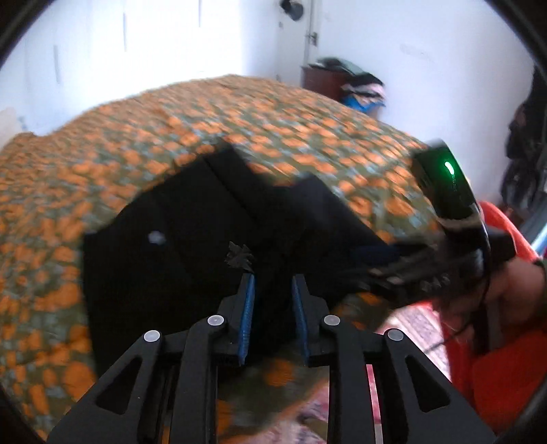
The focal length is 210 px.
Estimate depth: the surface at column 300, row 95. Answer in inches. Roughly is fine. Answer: 31
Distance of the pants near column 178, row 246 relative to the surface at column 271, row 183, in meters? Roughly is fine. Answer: 0.17
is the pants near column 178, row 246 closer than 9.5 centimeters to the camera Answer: nope
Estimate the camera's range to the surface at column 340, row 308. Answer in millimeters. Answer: 192
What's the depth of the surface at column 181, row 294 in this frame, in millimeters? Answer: 193
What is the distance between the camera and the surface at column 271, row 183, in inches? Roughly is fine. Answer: 13
